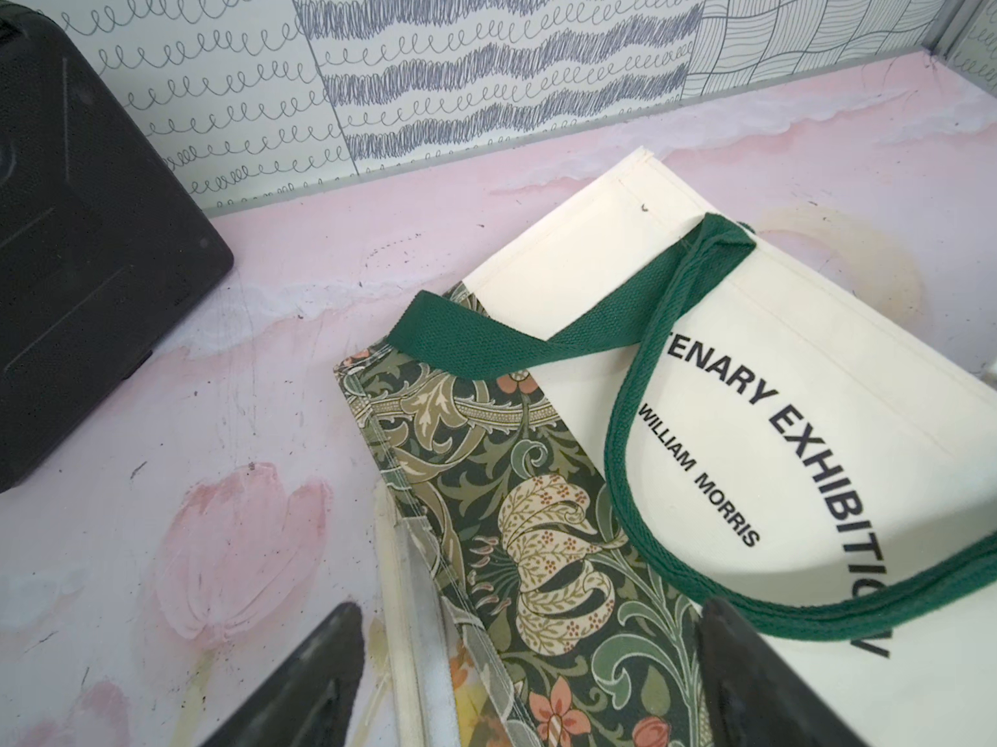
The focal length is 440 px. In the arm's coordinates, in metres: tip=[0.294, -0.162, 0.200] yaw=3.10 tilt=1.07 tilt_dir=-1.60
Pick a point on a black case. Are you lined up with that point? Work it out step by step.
Black case: at (69, 252)
Where the gripper would land if lowered straight down: (539, 665)
Offset right in the image ~ -0.304 m
Offset up in the image ~ 0.214 m
Image right, in the arm's axes = (cos(yaw), sin(yaw)) = (cos(3.10), sin(3.10)) = (-0.999, 0.042)
Image up, in the arm's axes = (-sin(yaw), cos(yaw)) = (-0.042, -0.999)
Move = offset right * image right + offset up * image up = -0.304 * (-0.999, 0.042) + 0.214 * (-0.042, -0.999) = (0.295, -0.227) m
Target = tip + move = (0.294, -0.162) + (0.295, -0.227) = (0.589, -0.389) m
Distance to move = sqrt(0.295**2 + (-0.227)**2) = 0.372 m
Lined up (within 0.02 m)? 0.372 >= 0.02, so no
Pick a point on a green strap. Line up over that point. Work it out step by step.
Green strap: at (442, 333)
Where the gripper would land if lowered straight down: (539, 665)
Offset right in the image ~ -0.063 m
Offset up in the image ~ 0.179 m
Image right, in the arm's axes = (cos(yaw), sin(yaw)) = (cos(3.10), sin(3.10)) = (-0.999, 0.042)
Image up, in the arm's axes = (-sin(yaw), cos(yaw)) = (-0.042, -0.999)
Move = offset right * image right + offset up * image up = -0.063 * (-0.999, 0.042) + 0.179 * (-0.042, -0.999) = (0.055, -0.181) m
Target = tip + move = (0.294, -0.162) + (0.055, -0.181) = (0.349, -0.343) m
Distance to move = sqrt(0.055**2 + (-0.181)**2) = 0.189 m
Already lined up (within 0.02 m)? 0.189 >= 0.02, so no
